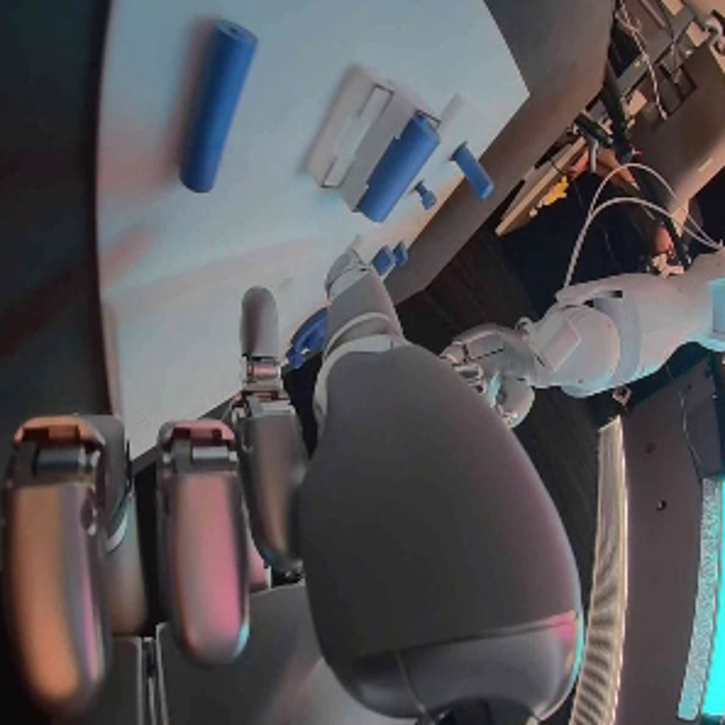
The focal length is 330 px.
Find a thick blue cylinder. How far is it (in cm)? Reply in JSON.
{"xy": [416, 145], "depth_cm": 15.8}
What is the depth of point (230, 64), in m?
0.077
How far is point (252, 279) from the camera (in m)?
0.217
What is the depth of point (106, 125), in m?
0.077
